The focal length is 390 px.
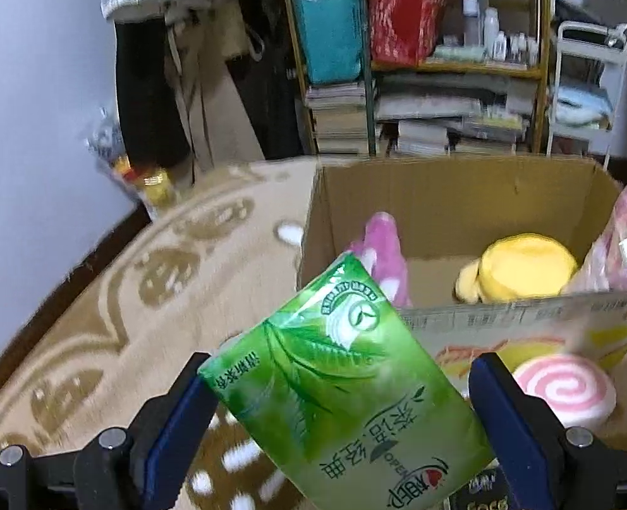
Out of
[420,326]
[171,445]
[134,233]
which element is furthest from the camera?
[134,233]

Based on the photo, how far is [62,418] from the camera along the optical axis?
295mm

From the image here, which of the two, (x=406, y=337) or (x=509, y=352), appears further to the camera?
(x=509, y=352)

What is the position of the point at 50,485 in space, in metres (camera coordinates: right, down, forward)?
(-0.056, 0.047, 0.057)

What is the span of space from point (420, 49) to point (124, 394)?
3.201ft

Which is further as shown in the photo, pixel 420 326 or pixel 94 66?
pixel 94 66

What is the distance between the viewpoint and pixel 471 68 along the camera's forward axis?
85.8 cm

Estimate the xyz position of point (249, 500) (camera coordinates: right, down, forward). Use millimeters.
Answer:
(-47, 167, 226)

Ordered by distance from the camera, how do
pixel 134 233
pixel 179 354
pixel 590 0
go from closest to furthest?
pixel 179 354 → pixel 590 0 → pixel 134 233

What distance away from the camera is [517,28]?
2.936 ft

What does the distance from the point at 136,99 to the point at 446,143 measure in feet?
2.87

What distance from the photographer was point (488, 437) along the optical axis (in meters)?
0.09

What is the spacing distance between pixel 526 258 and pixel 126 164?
1.08 metres

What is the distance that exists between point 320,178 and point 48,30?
1101 mm

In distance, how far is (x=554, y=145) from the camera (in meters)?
1.03

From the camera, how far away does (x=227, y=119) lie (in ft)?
3.51

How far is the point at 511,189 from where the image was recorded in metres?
0.29

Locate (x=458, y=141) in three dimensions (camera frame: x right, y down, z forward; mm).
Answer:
(416, -331, 1043)

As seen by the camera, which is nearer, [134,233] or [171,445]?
[171,445]

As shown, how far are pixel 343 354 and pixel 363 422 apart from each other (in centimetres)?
1.8

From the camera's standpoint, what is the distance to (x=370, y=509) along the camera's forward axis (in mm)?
86

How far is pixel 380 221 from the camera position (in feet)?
1.02

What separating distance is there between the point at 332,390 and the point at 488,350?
0.531 ft
